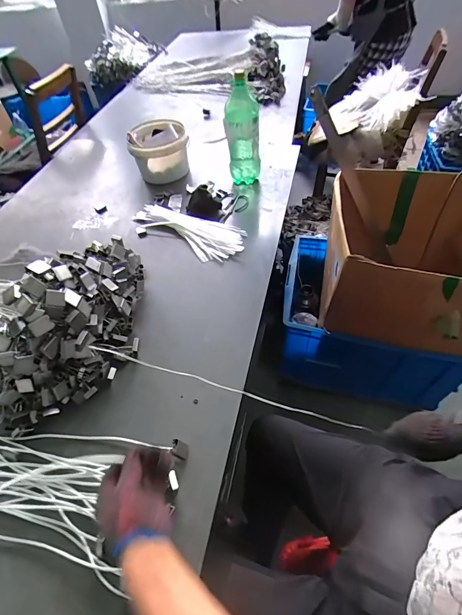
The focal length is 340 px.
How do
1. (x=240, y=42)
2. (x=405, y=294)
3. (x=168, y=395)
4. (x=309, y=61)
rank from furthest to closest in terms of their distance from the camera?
1. (x=309, y=61)
2. (x=240, y=42)
3. (x=405, y=294)
4. (x=168, y=395)

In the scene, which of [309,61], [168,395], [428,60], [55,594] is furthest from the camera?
[309,61]

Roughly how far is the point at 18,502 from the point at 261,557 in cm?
69.4

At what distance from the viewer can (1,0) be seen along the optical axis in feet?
6.301

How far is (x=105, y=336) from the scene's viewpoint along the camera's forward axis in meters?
0.706

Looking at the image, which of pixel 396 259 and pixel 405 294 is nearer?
pixel 405 294

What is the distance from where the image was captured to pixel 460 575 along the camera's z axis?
285 mm

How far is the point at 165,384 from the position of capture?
2.258 ft

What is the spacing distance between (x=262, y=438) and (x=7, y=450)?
0.486m

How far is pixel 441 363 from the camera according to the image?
3.348 feet

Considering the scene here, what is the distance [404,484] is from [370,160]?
1.301m

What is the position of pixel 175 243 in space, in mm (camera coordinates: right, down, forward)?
(-157, -180, 961)

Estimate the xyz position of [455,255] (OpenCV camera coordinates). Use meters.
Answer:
(0.773, -0.180, 1.168)

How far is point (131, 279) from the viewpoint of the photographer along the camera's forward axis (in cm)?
79.8

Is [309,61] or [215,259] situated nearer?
[215,259]

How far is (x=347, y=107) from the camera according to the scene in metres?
1.434

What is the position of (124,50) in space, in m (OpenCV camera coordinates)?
(-0.535, -1.297, 1.711)

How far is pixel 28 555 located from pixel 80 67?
276.6cm

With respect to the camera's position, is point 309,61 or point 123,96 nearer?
point 123,96

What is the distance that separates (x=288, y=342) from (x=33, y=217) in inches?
37.14

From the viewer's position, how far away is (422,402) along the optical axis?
48.04 inches

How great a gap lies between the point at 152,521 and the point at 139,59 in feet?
6.761

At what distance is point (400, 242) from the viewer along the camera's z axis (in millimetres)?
1192
